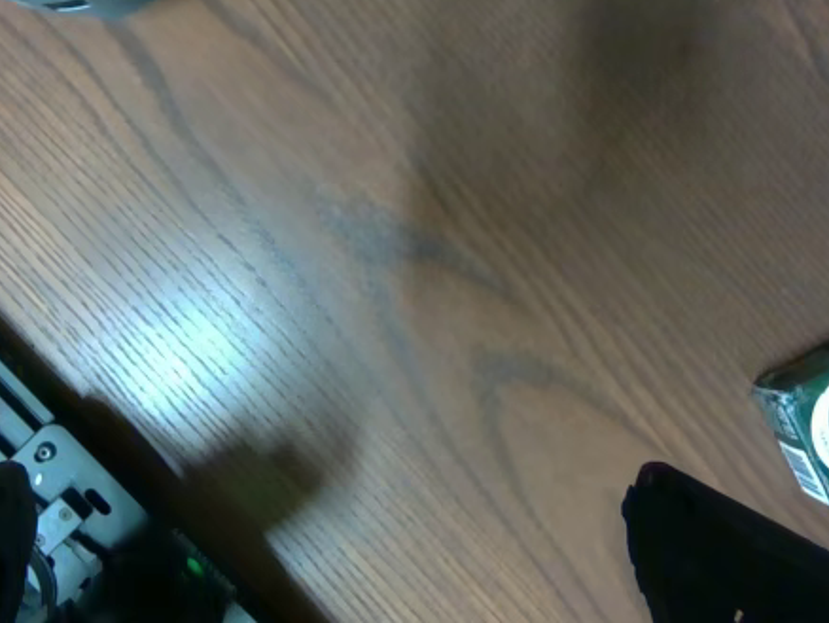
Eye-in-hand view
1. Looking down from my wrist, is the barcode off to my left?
No.
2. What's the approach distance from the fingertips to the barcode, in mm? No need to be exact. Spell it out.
One hundred fifty-nine millimetres.
